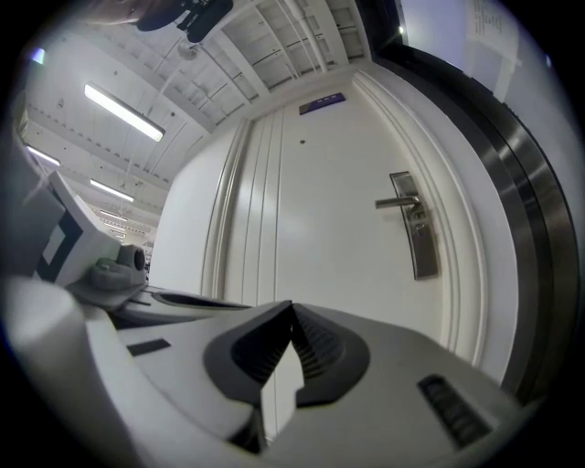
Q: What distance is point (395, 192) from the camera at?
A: Approximately 36 cm
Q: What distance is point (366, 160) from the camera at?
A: Approximately 43 cm
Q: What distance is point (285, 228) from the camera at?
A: Approximately 49 cm
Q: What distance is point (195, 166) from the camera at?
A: Approximately 113 cm
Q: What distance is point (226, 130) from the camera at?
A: Approximately 108 cm
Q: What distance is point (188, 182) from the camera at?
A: Approximately 107 cm
